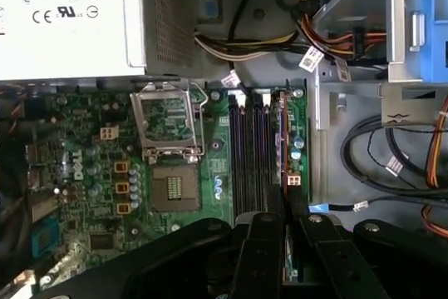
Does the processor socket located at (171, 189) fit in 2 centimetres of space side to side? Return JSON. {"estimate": false}
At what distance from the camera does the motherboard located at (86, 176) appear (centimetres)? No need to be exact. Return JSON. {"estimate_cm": 29}
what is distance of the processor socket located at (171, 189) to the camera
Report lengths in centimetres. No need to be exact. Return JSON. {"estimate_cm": 29}
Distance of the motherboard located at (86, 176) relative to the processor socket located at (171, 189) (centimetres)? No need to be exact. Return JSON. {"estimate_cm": 8}
